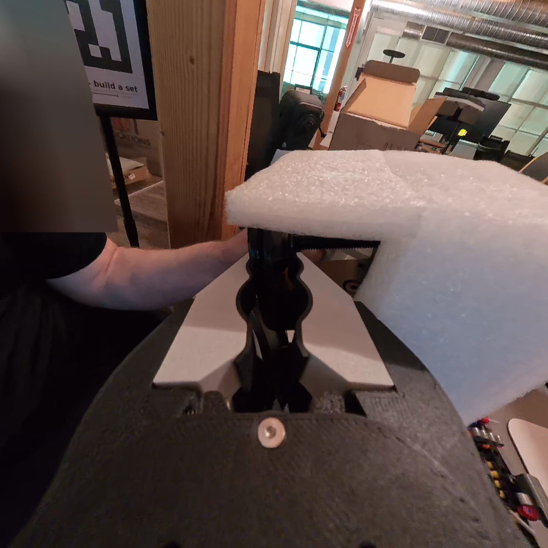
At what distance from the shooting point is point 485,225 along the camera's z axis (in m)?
0.07

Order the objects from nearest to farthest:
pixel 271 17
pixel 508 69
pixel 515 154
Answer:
pixel 515 154 → pixel 271 17 → pixel 508 69

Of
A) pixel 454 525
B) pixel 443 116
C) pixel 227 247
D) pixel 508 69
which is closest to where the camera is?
pixel 454 525

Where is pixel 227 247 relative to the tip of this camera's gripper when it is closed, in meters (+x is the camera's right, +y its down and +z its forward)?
(-0.061, -0.021, 0.150)

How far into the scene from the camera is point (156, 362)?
6.8 centimetres

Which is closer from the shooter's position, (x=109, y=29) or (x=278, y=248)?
(x=278, y=248)

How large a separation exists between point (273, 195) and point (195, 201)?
628 mm

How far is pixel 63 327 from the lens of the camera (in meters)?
0.32

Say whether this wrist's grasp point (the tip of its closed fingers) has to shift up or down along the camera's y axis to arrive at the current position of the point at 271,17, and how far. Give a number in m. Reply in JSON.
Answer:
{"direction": "up", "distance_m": 4.249}

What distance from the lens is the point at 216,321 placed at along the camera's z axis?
0.08 meters

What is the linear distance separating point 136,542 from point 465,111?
205.8cm

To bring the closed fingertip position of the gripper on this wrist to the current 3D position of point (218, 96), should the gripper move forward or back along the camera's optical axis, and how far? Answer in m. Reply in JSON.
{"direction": "forward", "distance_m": 0.328}

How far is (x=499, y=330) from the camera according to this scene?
3.06 inches

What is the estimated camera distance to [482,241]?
0.221ft

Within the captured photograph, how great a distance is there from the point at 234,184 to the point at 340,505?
70.3 cm

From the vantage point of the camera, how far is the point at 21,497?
0.27 m

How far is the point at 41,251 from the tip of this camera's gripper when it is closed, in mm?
289

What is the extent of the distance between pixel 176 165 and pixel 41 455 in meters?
0.59

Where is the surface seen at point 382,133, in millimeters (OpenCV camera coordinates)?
(170, -220, 360)

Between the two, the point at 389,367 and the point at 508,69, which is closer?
the point at 389,367

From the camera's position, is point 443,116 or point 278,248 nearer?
point 278,248

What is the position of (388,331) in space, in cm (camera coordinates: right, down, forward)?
(4.0, 2.0, 7.9)

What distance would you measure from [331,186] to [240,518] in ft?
0.28

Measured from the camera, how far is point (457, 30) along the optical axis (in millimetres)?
4490

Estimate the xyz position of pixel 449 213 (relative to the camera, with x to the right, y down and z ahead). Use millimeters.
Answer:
(52, -18, 68)

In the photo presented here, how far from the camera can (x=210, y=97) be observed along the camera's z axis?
0.48 meters
